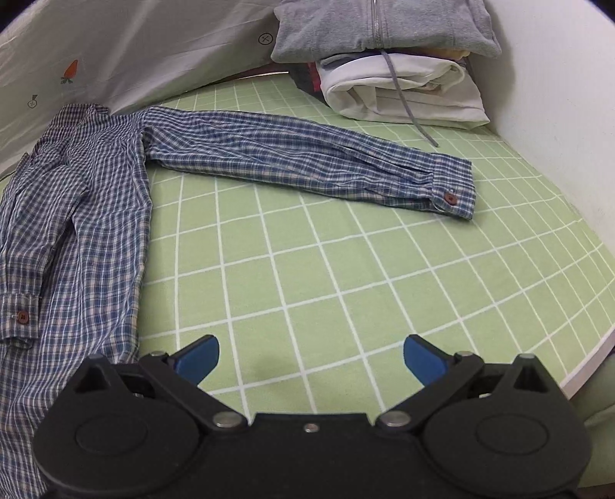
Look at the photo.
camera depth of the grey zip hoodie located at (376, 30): 26.9 cm
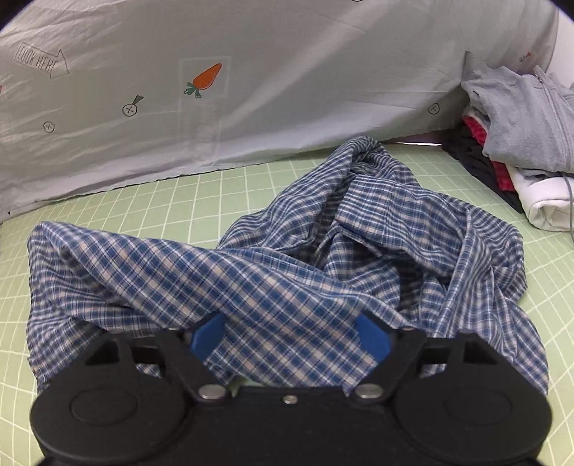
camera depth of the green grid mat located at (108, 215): 34.3 cm
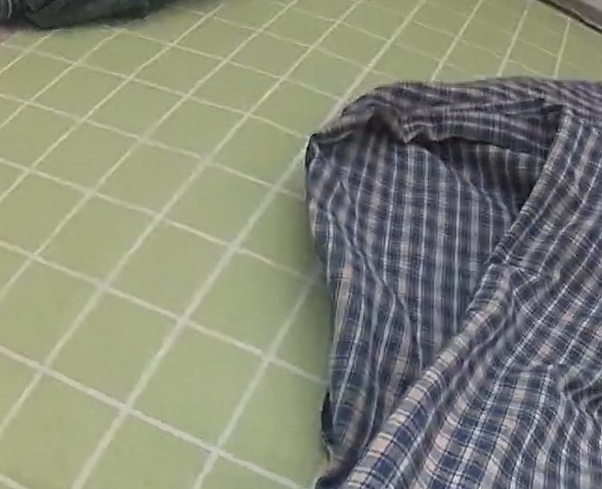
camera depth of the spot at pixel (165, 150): 35.3 cm
